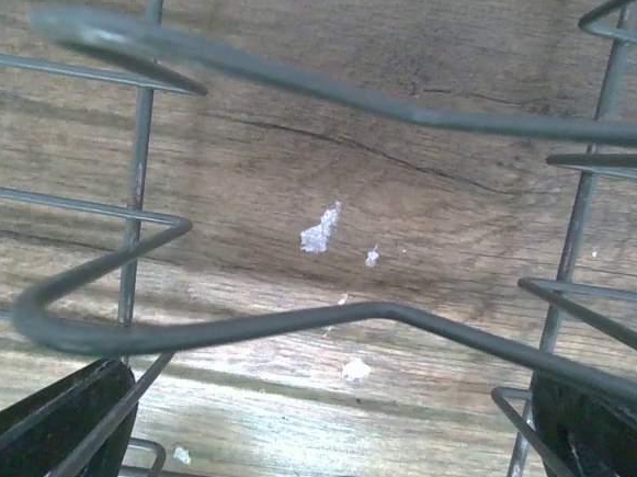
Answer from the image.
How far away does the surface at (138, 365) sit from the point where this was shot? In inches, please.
5.3 inches
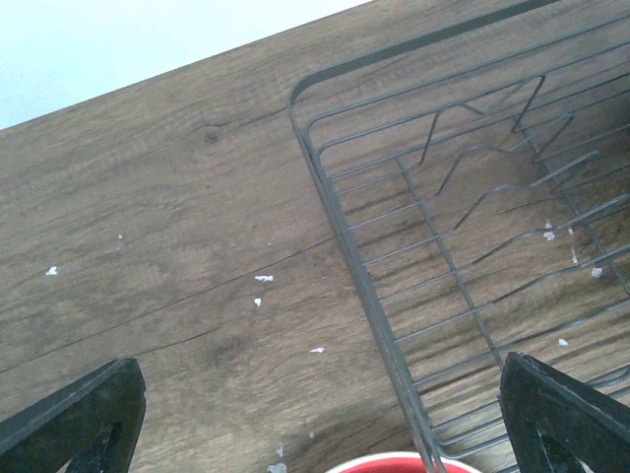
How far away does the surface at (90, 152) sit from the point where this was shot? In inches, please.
14.2 inches
